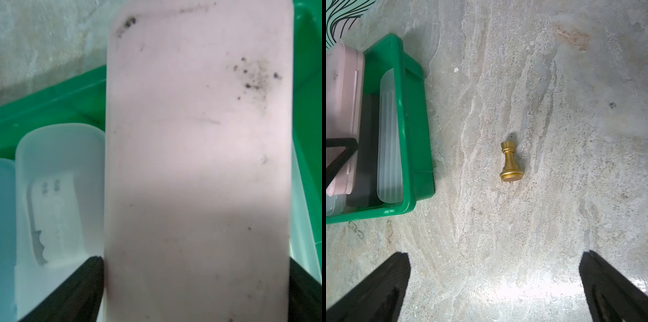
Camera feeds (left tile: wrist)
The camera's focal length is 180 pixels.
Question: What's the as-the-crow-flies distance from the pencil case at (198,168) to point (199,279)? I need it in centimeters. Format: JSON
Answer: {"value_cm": 4.4}

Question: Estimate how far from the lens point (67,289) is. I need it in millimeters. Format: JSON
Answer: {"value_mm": 77}

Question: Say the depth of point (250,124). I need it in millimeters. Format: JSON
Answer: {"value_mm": 69}

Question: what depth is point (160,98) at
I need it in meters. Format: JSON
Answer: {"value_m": 0.078}

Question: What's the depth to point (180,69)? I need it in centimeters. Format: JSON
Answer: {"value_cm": 7.6}

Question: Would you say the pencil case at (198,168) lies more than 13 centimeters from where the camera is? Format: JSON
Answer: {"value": false}

